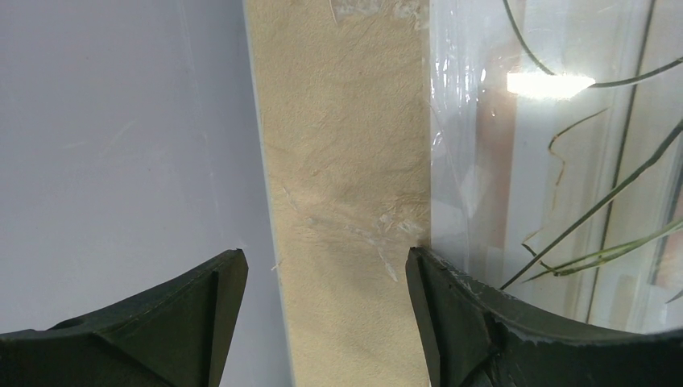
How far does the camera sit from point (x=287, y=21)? Point (x=287, y=21) sits about 14.8 cm away.
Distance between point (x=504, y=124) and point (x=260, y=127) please About 12.1 cm, straight-line.
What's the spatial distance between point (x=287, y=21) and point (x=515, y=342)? Close to 14.4 cm.
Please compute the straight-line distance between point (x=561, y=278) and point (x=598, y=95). It's about 6.0 cm.
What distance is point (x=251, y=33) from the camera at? I'd estimate 16.3 cm.
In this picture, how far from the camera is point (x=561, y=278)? It's roughly 11.7 cm from the lens.
